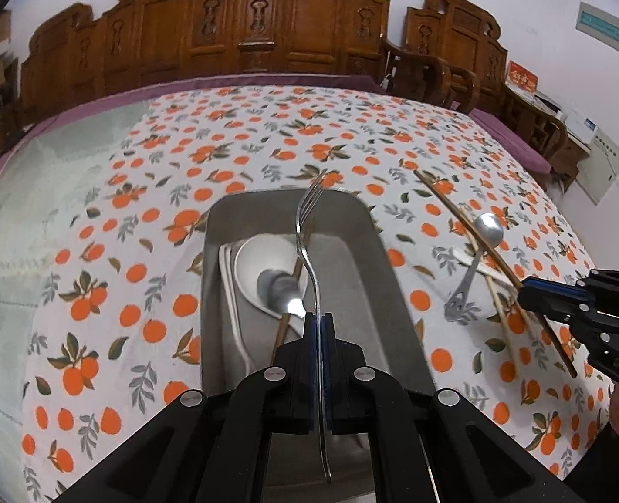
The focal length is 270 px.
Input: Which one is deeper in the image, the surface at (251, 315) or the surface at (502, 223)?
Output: the surface at (502, 223)
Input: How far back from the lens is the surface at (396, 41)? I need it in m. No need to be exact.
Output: 1.00 metres
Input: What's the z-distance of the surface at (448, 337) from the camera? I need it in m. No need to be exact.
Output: 0.20 metres
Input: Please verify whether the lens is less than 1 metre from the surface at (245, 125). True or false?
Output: true
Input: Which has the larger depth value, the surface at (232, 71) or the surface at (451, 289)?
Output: the surface at (232, 71)
